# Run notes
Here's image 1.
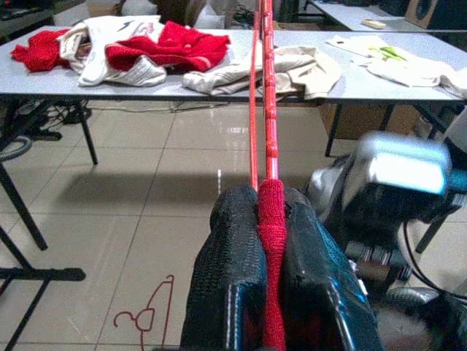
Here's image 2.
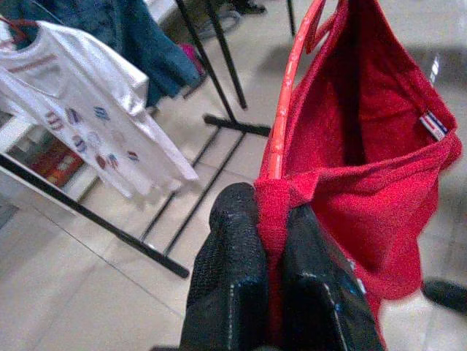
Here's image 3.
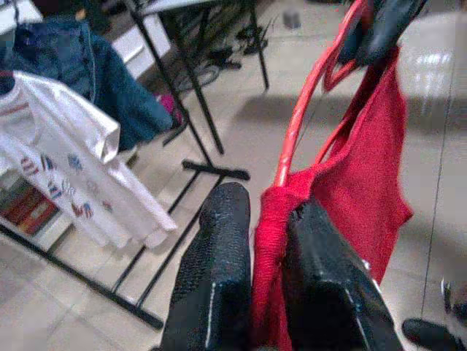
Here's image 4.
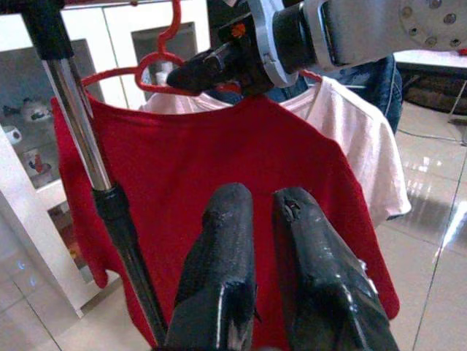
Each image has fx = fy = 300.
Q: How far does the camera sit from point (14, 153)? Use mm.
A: I'd estimate 642 mm.
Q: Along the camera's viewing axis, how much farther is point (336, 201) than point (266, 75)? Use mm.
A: 69 mm farther.
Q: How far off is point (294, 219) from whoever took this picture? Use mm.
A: Close to 72 mm.
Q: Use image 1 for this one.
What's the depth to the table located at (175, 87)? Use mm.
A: The depth is 768 mm.
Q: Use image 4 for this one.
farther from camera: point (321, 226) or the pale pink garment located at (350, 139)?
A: It's the pale pink garment located at (350, 139).
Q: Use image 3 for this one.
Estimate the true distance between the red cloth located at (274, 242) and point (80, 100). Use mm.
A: roughly 727 mm
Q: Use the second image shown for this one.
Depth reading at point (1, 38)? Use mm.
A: It's 650 mm away.
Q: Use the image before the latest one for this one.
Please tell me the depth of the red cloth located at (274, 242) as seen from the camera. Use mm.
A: Estimated at 72 mm.
